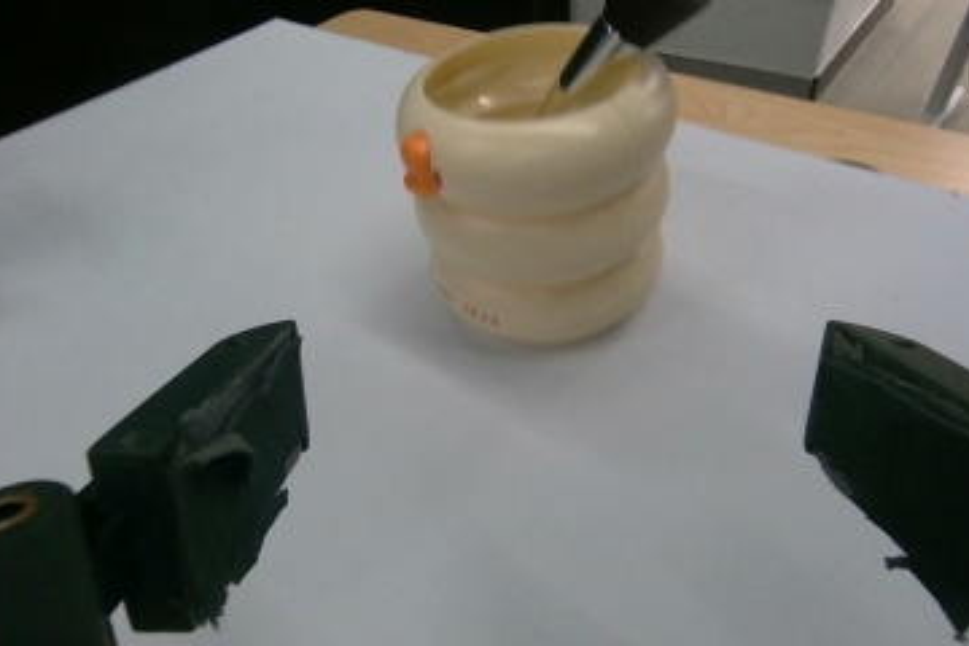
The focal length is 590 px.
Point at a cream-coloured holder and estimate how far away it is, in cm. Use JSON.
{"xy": [542, 203], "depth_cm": 19.0}
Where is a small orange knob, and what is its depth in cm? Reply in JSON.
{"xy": [421, 162], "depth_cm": 19.4}
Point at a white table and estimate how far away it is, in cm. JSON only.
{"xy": [133, 227], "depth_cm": 35.3}
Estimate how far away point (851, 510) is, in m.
0.185
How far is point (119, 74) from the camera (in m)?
1.023
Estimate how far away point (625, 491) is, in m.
0.199
